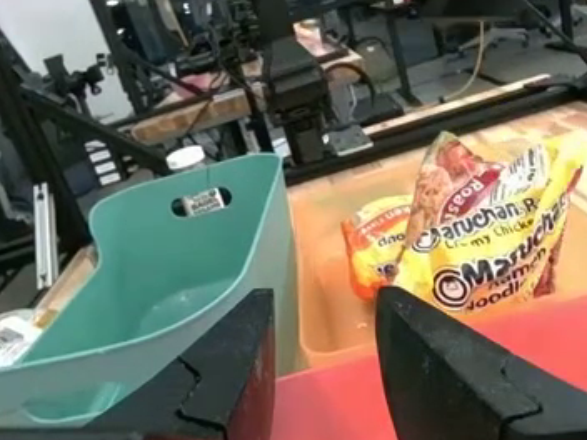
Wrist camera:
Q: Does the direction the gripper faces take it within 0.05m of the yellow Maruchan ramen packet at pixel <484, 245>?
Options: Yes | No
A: No
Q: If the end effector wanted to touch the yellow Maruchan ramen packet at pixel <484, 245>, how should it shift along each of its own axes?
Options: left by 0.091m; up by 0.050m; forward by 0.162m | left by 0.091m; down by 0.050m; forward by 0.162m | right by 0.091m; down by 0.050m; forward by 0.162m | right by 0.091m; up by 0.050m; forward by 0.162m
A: right by 0.091m; down by 0.050m; forward by 0.162m
